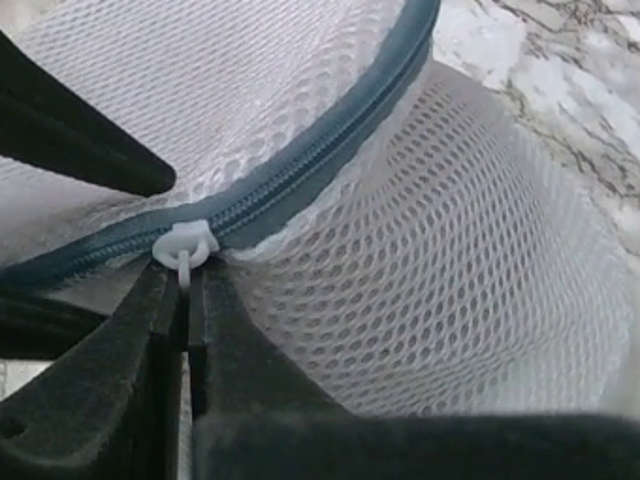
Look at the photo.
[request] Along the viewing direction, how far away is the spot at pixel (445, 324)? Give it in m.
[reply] 0.164 meters
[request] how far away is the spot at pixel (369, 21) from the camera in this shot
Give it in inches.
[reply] 6.0 inches
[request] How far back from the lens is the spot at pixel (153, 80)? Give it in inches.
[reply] 6.6 inches
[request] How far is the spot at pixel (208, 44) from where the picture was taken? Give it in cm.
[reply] 16.8 centimeters
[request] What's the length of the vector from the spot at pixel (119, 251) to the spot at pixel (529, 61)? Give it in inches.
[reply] 8.7 inches
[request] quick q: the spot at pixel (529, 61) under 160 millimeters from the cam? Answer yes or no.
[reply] no
